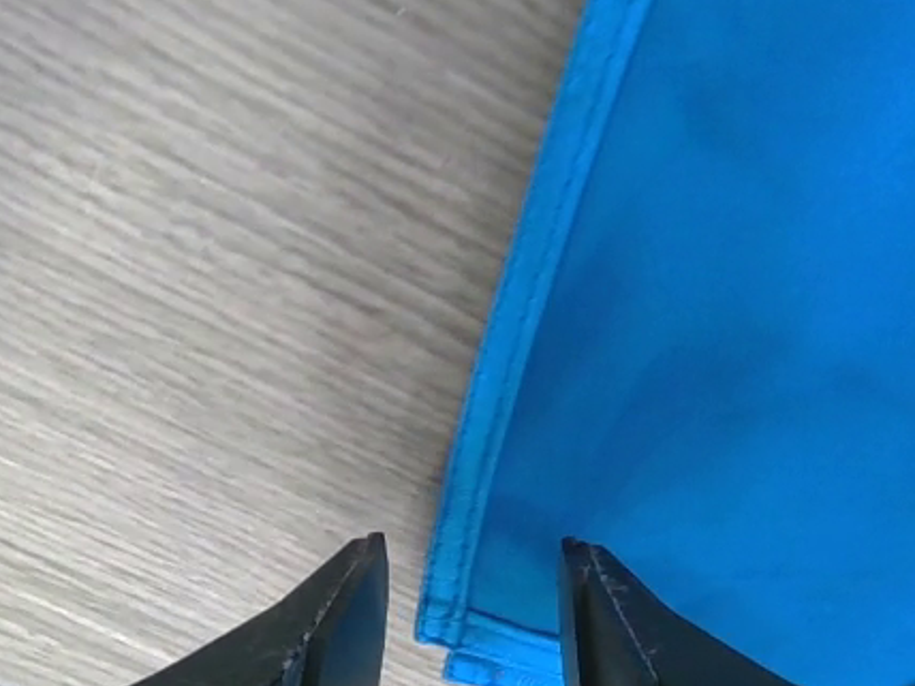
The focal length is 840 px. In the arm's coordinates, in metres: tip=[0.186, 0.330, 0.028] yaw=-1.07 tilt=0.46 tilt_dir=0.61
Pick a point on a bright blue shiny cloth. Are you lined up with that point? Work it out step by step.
Bright blue shiny cloth: at (826, 353)
Going straight down, the gripper lands at: (477, 549)
Gap right in the image: about 0.059 m
Gap up in the image: about 0.037 m
Image right, in the arm's axes = (cos(yaw), sin(yaw)) = (cos(-1.07), sin(-1.07)) = (0.480, -0.877)
Image up, in the arm's axes = (-sin(yaw), cos(yaw)) = (0.877, 0.480)
Move = gap right * image right + gap up * image up = 0.059 * (0.480, -0.877) + 0.037 * (0.877, 0.480) = (0.061, -0.034) m
Target = tip + move = (0.186, 0.330) + (0.061, -0.034) = (0.247, 0.296) m
Length of the move = sqrt(0.061^2 + (-0.034)^2) = 0.070 m
Lined up (within 0.02 m)? 0.070 >= 0.02, so no
